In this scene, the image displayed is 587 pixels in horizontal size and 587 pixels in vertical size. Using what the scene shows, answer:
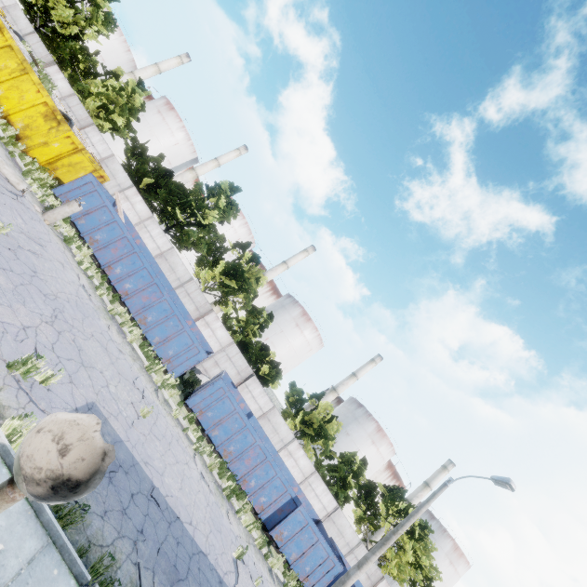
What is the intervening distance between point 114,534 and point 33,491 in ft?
22.5

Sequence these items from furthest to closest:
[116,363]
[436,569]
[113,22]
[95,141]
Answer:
1. [113,22]
2. [436,569]
3. [95,141]
4. [116,363]

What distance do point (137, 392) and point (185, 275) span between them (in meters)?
13.1

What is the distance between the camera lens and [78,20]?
1054 inches

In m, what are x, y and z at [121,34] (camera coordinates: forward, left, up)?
(58.90, 34.02, 50.94)

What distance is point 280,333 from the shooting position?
53214 mm

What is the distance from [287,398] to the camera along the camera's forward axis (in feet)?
94.7

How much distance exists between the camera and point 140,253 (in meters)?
15.9

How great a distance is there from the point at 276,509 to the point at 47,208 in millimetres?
18155

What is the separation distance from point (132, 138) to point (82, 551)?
30.8m

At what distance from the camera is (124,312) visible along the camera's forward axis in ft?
48.5

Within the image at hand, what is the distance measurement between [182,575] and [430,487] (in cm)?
6219

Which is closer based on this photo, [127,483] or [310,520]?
[127,483]

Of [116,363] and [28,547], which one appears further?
[116,363]

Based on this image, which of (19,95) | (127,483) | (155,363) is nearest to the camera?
(127,483)

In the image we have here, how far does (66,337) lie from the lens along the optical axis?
8624mm

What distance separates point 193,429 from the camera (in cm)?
1420

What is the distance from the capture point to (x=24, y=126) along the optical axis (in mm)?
15523

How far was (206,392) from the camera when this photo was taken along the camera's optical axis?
1540cm

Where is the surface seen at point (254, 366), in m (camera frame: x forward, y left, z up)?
(28.81, 3.84, -7.13)

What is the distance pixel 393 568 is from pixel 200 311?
1033 inches

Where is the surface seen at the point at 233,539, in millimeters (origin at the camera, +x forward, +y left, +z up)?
(11118, 2254, -9213)

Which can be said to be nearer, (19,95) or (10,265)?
(10,265)
